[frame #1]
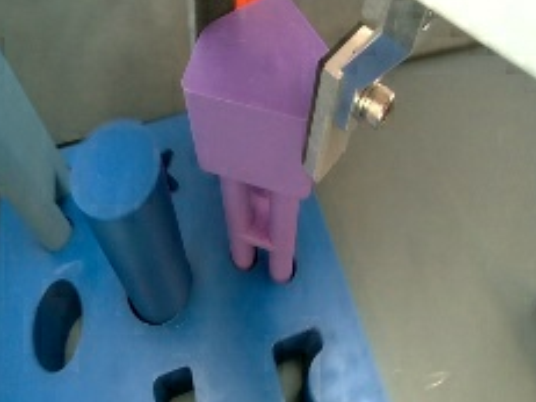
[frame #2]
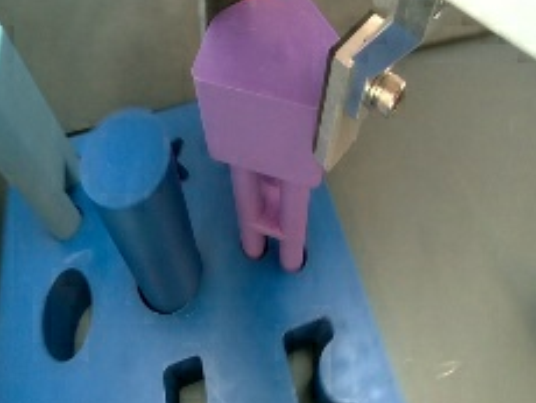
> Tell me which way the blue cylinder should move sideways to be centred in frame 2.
Right
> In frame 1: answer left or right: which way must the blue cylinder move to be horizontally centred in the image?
Right
